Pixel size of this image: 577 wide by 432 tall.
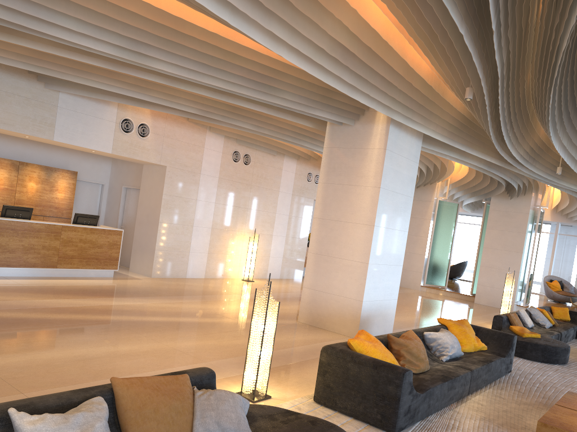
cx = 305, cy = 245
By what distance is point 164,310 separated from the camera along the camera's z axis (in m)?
8.16

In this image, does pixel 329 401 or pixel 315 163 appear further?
pixel 315 163

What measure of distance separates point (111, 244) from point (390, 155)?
6211mm

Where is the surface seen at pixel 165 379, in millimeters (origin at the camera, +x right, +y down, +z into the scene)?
(-895, 859, 3185)

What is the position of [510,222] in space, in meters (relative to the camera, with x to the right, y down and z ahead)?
(6.56, -0.72, 16.04)

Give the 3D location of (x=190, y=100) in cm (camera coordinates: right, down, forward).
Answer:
(-212, -265, 918)

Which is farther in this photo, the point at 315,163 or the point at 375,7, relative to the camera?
the point at 315,163

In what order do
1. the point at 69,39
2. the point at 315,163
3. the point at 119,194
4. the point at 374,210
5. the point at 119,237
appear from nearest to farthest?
1. the point at 69,39
2. the point at 374,210
3. the point at 119,237
4. the point at 119,194
5. the point at 315,163

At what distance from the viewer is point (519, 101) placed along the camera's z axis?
722 cm

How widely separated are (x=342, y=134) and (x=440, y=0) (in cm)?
448

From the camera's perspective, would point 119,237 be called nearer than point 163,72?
No

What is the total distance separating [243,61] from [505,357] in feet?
17.9

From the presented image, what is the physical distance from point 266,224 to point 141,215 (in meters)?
3.76

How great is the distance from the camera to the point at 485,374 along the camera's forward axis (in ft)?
20.4

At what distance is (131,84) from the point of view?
338 inches

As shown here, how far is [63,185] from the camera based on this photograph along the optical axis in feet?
39.0

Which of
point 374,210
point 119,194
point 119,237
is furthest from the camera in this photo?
point 119,194

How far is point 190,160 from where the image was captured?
39.2ft

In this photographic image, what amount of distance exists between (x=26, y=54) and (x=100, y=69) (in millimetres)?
1054

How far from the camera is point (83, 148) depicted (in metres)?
10.2

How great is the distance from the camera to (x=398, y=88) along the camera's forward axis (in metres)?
7.04

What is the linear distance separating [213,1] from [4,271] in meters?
7.03

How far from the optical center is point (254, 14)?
476cm
